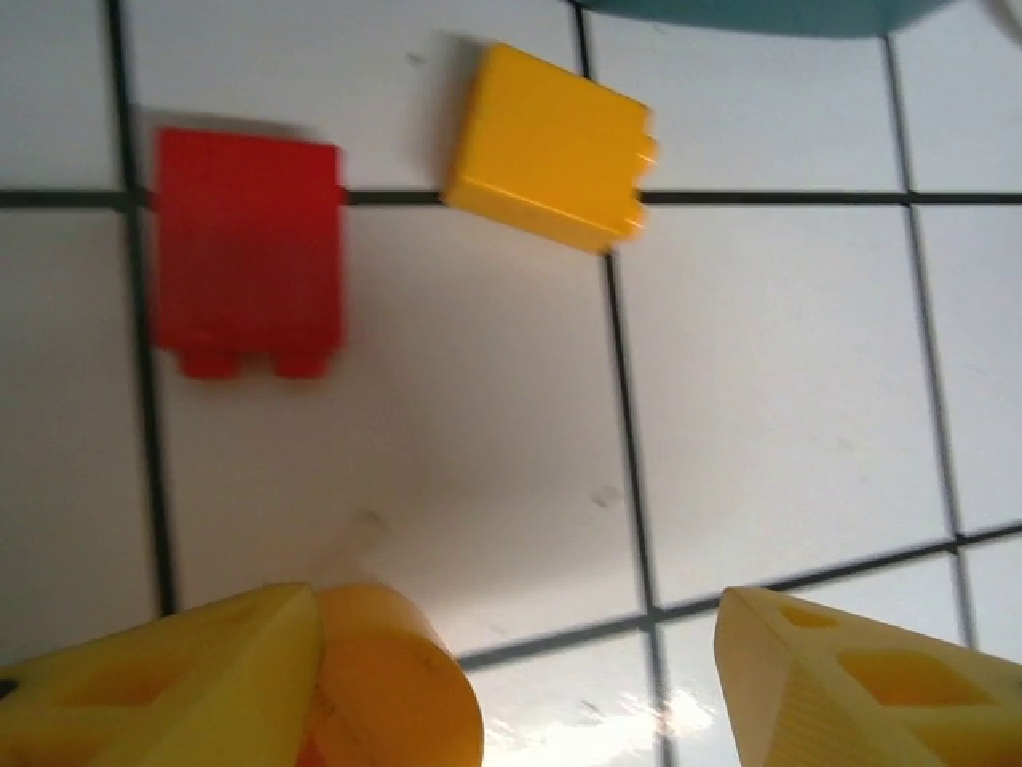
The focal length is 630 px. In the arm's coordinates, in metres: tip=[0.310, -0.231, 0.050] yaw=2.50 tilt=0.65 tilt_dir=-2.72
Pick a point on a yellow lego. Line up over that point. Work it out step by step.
Yellow lego: at (546, 147)
Going straight down, the gripper lands at: (447, 567)
Gap right in the picture ≈ 0.017 m
Gap up in the picture ≈ 0.086 m
Picture right, in the arm's axes = (cos(yaw), sin(yaw)) = (cos(2.50), sin(2.50)) = (-0.801, 0.598)
Picture up, in the arm's axes = (-sin(yaw), cos(yaw)) = (-0.598, -0.801)
Move = gap right × picture right + gap up × picture up = 0.017 × (-0.801, 0.598) + 0.086 × (-0.598, -0.801) = (-0.065, -0.059) m
Goal = tip + move = (0.310, -0.231) + (-0.065, -0.059) = (0.245, -0.290) m
Distance to move = √((-0.065)² + (-0.059)²) = 0.088 m
Already lined up (within 0.02 m)? 0.088 ≥ 0.02, so no
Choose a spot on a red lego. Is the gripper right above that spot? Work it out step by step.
Red lego: at (248, 258)
Going straight down, the gripper lands at: (447, 567)
Gap right in the picture ≈ -0.040 m
Gap up in the picture ≈ 0.057 m
Picture right, in the arm's axes = (cos(yaw), sin(yaw)) = (cos(2.50), sin(2.50)) = (-0.801, 0.598)
Picture up, in the arm's axes = (-sin(yaw), cos(yaw)) = (-0.598, -0.801)
Move = gap right × picture right + gap up × picture up = -0.040 × (-0.801, 0.598) + 0.057 × (-0.598, -0.801) = (-0.002, -0.070) m
Goal = tip + move = (0.310, -0.231) + (-0.002, -0.070) = (0.308, -0.301) m
Distance to move = √((-0.002)² + (-0.070)²) = 0.070 m
Lined up (within 0.02 m)? 0.070 ≥ 0.02, so no
